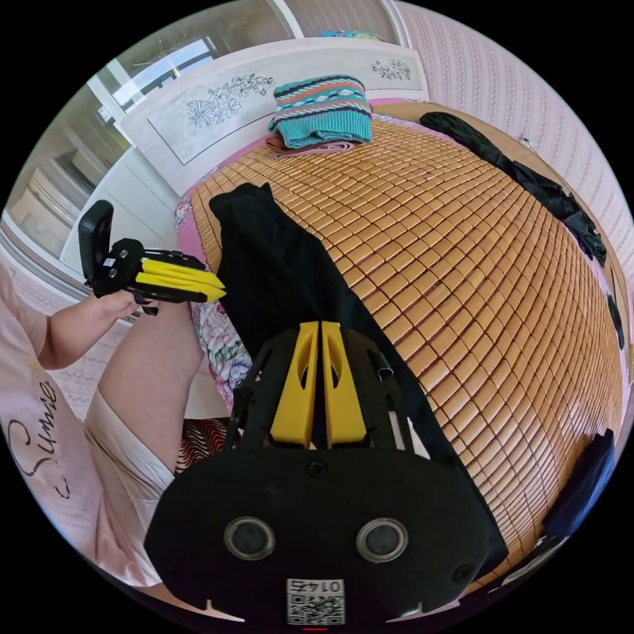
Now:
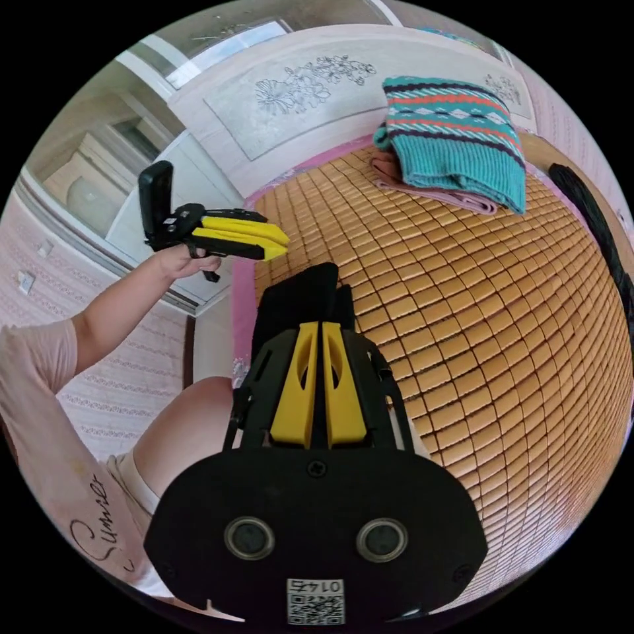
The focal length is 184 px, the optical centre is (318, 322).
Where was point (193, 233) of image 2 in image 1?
moved
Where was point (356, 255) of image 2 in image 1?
hidden
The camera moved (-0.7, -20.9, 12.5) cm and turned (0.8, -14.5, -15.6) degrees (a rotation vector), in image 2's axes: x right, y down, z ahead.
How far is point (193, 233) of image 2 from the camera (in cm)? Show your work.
In image 1: it moved, so can't triangulate
Depth ≈ 16.4 cm
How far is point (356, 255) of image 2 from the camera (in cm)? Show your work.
In image 1: hidden, so can't triangulate
Depth ≈ 24.9 cm
